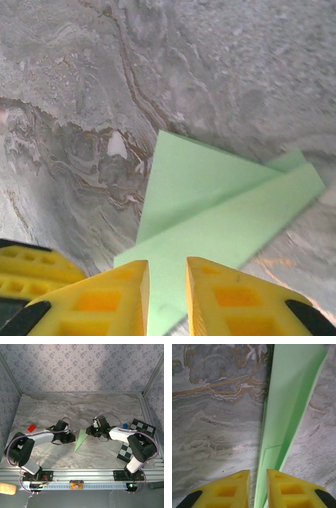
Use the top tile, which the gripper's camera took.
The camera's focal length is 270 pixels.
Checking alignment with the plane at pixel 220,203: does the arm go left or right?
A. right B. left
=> A
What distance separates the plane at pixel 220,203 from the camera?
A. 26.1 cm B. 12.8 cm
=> B
